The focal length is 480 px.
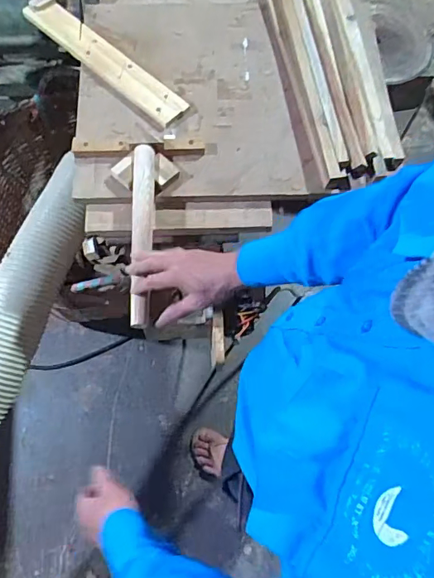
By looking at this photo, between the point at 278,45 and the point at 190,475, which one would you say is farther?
the point at 190,475

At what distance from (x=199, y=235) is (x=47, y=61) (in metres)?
0.864

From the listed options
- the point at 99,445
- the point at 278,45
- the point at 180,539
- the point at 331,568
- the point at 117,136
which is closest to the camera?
the point at 331,568

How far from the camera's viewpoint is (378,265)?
0.402m

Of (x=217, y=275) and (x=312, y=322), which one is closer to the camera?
(x=312, y=322)

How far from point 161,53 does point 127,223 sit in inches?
15.09

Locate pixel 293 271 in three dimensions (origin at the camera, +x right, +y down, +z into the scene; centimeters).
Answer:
(10.2, -2.4, 64.6)

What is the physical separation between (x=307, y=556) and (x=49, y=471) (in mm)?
1427

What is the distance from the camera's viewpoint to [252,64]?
973mm

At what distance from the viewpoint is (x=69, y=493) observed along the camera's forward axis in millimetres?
1514

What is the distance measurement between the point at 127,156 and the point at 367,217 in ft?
1.603

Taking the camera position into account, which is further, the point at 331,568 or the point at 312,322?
the point at 312,322

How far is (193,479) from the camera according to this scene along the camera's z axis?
1.505 meters

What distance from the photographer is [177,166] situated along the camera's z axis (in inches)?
34.42

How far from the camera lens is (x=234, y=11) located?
1.032 meters

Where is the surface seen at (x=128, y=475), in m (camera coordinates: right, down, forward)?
(-0.269, 0.565, 1.484)

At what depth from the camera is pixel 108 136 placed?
0.888 m

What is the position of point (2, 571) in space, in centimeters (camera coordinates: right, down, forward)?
(-61.0, 80.3, 139.3)

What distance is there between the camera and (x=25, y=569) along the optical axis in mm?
1404

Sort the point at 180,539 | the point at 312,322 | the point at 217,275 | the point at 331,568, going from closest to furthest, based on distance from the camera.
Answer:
the point at 331,568
the point at 312,322
the point at 217,275
the point at 180,539

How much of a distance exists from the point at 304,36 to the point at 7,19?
689 millimetres

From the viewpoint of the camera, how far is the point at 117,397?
1565 millimetres

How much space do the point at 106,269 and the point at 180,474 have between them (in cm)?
68.9
